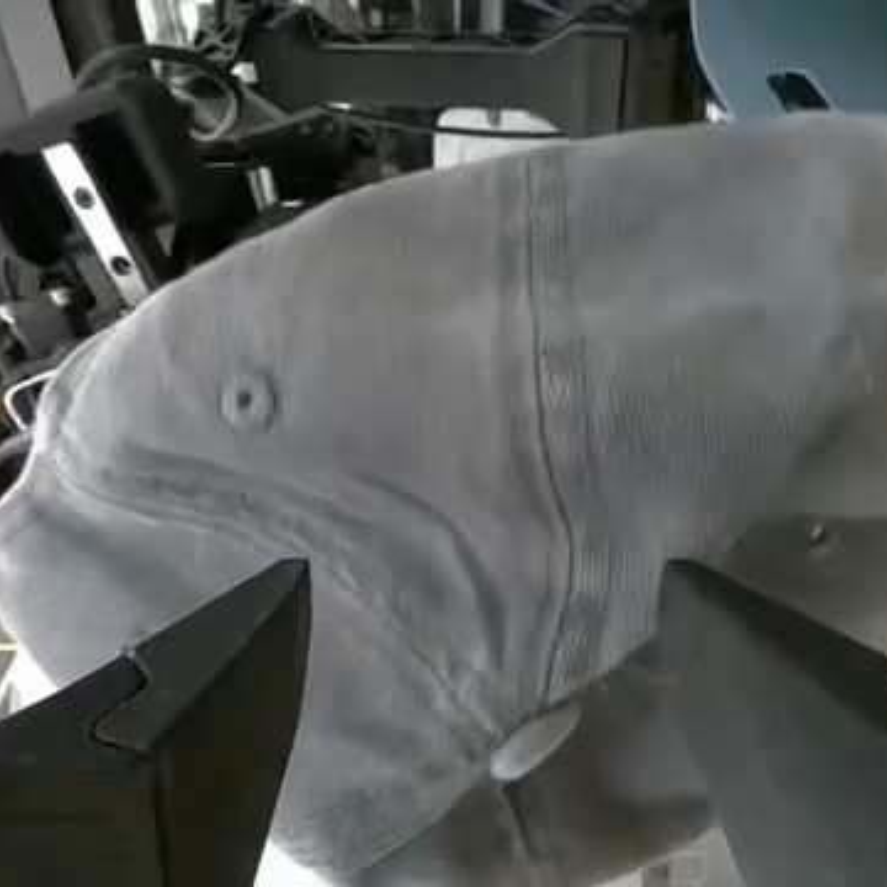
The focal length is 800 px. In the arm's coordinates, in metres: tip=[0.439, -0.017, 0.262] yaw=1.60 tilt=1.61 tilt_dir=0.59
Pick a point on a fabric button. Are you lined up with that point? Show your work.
Fabric button: at (540, 737)
Spot straight below the gripper: (492, 590)
Gap right in the picture ≈ 0.019 m
Gap up in the picture ≈ 0.014 m (measured parallel to the ground, though from here the point appears below the landing spot)
Picture right, in the arm's axes = (cos(yaw), sin(yaw)) = (cos(1.60), sin(1.60)) = (-0.029, 1.000)
Picture up, in the arm's axes = (-sin(yaw), cos(yaw)) = (-1.000, -0.029)
Move = gap right * picture right + gap up * picture up = 0.019 * (-0.029, 1.000) + 0.014 * (-1.000, -0.029) = (-0.015, 0.019) m
Target = tip + move = (0.439, -0.017) + (-0.015, 0.019) = (0.424, 0.002) m
Length of the move = sqrt((-0.015)^2 + 0.019^2) = 0.024 m
Lined up (within 0.02 m)? 0.024 >= 0.02, so no
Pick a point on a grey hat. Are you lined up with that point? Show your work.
Grey hat: at (595, 358)
Spot straight below the gripper: (492, 590)
Gap right in the picture ≈ -0.019 m (measured parallel to the ground, though from here the point appears right of the landing spot)
Gap up in the picture ≈ -0.024 m (measured parallel to the ground, though from here the point appears above the landing spot)
Picture right, in the arm's axes = (cos(yaw), sin(yaw)) = (cos(1.60), sin(1.60)) = (-0.029, 1.000)
Picture up, in the arm's axes = (-sin(yaw), cos(yaw)) = (-1.000, -0.029)
Move = gap right * picture right + gap up * picture up = -0.019 * (-0.029, 1.000) + (-0.024) * (-1.000, -0.029) = (0.025, -0.018) m
Target = tip + move = (0.439, -0.017) + (0.025, -0.018) = (0.464, -0.035) m
Length of the move = sqrt(0.025^2 + (-0.018)^2) = 0.031 m
Lined up (within 0.02 m)? 0.031 >= 0.02, so no
